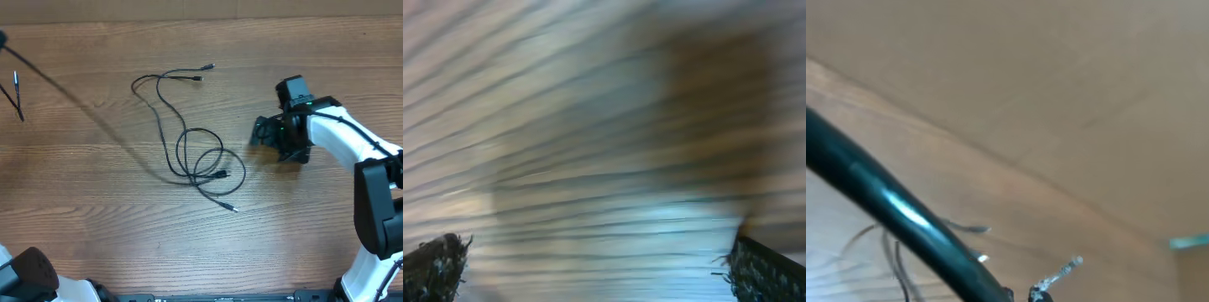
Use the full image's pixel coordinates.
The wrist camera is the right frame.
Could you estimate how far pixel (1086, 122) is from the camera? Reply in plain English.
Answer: Around 25.8 inches.
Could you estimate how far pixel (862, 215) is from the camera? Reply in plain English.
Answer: Around 20.1 inches.
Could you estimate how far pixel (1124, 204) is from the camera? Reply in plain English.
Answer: Around 36.5 inches.
